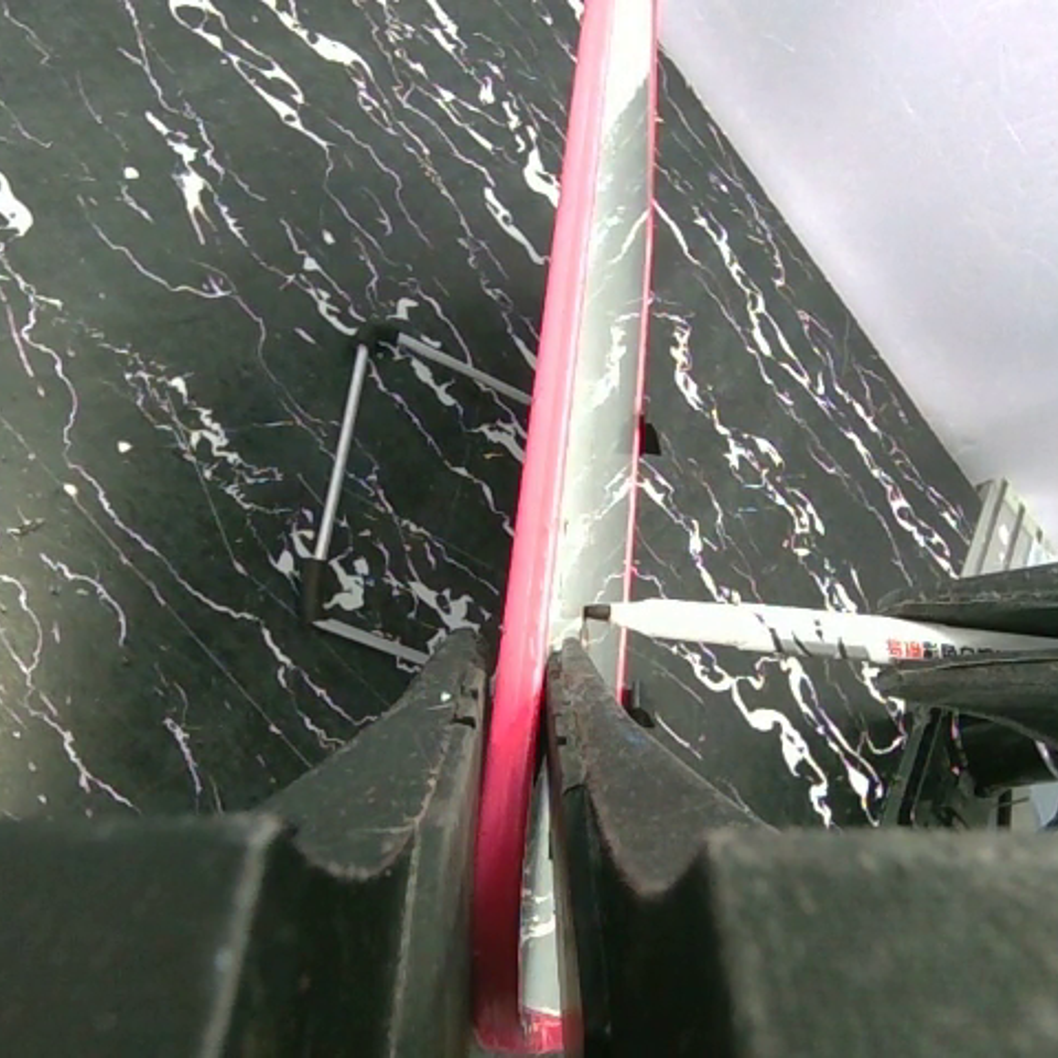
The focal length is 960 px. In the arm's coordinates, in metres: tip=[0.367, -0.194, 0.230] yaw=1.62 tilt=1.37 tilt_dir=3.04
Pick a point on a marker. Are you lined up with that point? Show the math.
Marker: at (774, 629)
Spot straight below the gripper: (103, 819)
Error right in the picture ≈ 0.072 m
Error up in the picture ≈ 0.021 m
Picture right, in the arm's axes = (cos(yaw), sin(yaw)) = (cos(1.62), sin(1.62)) = (-0.049, 0.999)
Picture up, in the arm's axes = (-sin(yaw), cos(yaw)) = (-0.999, -0.049)
Move = error right * picture right + error up * picture up = 0.072 * (-0.049, 0.999) + 0.021 * (-0.999, -0.049) = (-0.025, 0.071) m
New position = tip + move = (0.367, -0.194) + (-0.025, 0.071) = (0.342, -0.123) m
Length of the move = sqrt((-0.025)^2 + 0.071^2) = 0.075 m
Lined up (within 0.02 m)? 0.075 >= 0.02, so no
